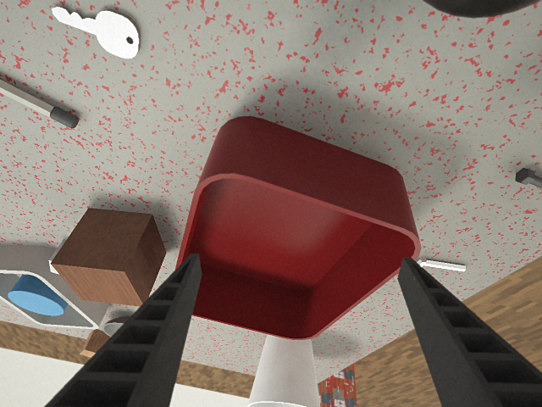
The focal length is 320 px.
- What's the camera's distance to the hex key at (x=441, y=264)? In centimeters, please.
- 28.1 centimetres
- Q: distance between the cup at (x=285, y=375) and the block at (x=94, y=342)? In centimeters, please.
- 30.8 centimetres
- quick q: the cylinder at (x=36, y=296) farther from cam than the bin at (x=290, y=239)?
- yep
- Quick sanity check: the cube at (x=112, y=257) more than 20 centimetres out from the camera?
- yep
